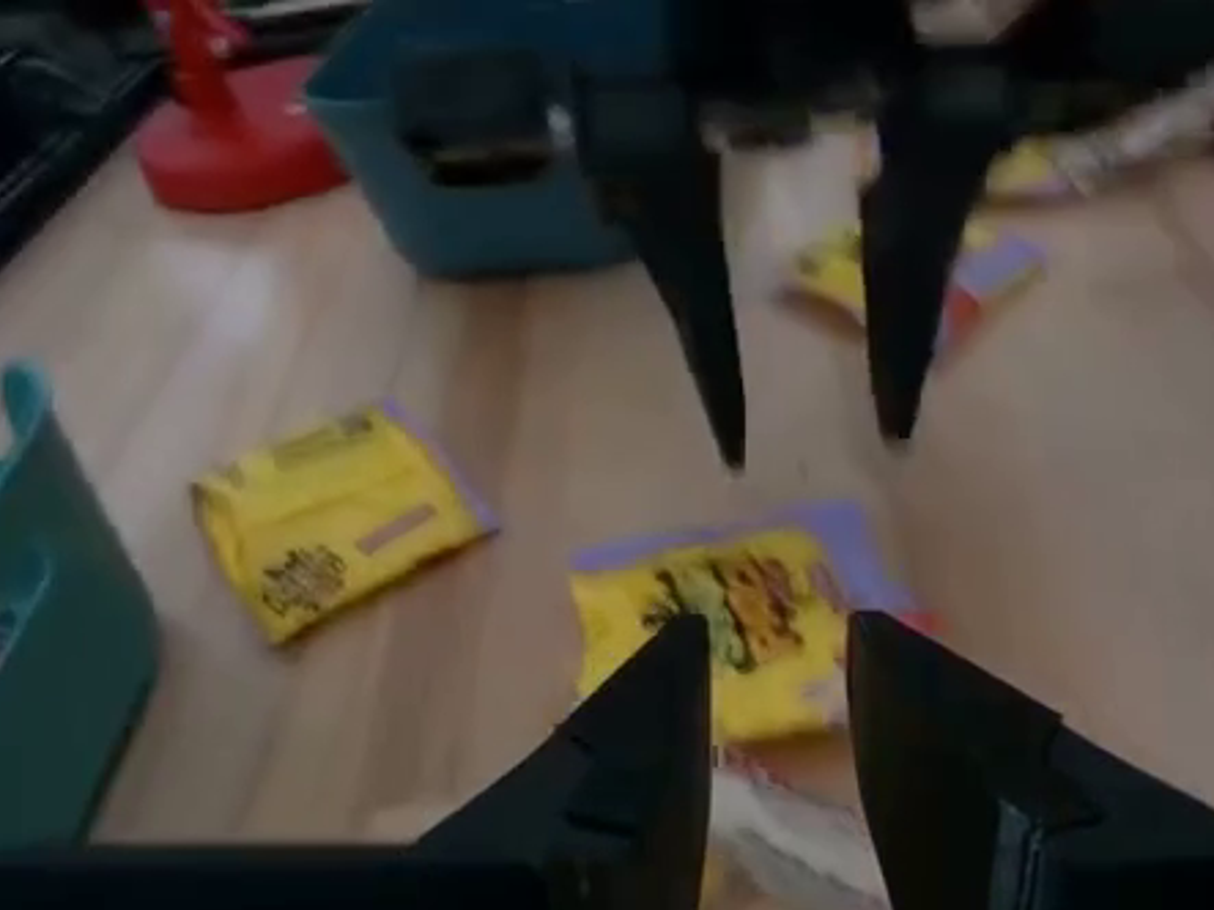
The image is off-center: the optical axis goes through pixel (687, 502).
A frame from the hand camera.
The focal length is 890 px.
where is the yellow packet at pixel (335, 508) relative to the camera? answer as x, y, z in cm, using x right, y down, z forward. -10.4, 0.2, 26.4
